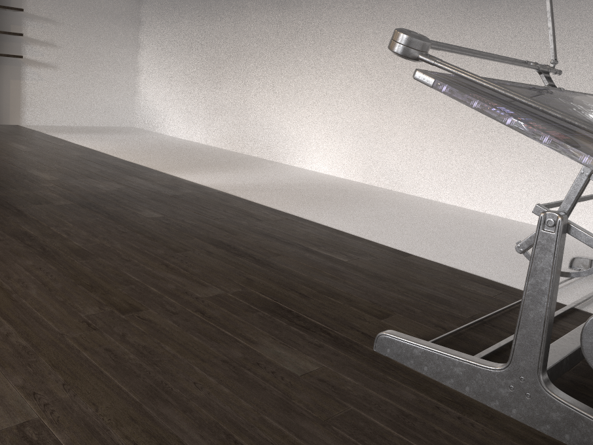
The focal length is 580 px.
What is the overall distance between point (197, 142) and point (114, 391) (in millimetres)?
5662

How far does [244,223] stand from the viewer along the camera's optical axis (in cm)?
340

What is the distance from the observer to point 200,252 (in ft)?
9.12

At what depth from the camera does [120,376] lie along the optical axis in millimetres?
1635

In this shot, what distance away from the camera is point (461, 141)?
14.8 ft

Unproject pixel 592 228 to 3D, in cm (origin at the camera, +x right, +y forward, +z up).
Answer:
(199, 391, -4)

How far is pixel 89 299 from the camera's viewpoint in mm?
2124

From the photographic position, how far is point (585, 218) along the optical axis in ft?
12.9

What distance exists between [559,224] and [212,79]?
5701mm

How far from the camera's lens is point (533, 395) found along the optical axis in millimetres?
1574

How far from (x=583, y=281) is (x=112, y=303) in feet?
7.48

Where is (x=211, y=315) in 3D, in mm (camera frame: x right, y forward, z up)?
(-303, 2087, -330)

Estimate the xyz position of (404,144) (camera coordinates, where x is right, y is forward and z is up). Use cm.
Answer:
(92, 489, 66)

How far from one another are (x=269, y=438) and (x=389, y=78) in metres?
4.00

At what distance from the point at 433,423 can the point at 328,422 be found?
282mm

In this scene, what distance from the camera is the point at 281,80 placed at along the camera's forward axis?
5.86 m

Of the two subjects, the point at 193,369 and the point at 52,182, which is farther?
the point at 52,182

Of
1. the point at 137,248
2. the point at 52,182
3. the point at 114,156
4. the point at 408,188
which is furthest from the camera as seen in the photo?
the point at 114,156

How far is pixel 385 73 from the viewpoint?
16.2 feet

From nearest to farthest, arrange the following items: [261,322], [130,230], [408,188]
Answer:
[261,322], [130,230], [408,188]

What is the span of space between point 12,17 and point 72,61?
2.76 feet

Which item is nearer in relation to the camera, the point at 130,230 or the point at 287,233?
the point at 130,230

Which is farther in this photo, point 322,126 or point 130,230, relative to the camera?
point 322,126
